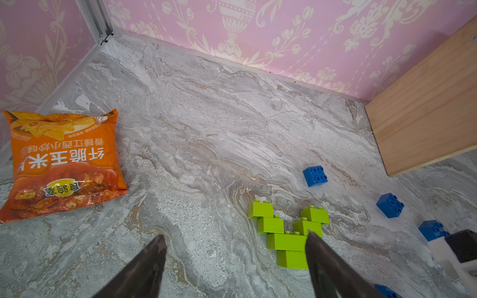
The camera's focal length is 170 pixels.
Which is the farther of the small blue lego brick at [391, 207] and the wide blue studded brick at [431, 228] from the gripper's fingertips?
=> The wide blue studded brick.
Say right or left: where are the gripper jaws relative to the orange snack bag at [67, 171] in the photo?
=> Right.
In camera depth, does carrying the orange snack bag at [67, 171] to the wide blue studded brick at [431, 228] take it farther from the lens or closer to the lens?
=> Farther.
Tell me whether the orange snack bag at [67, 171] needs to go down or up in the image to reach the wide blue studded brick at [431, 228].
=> Down.
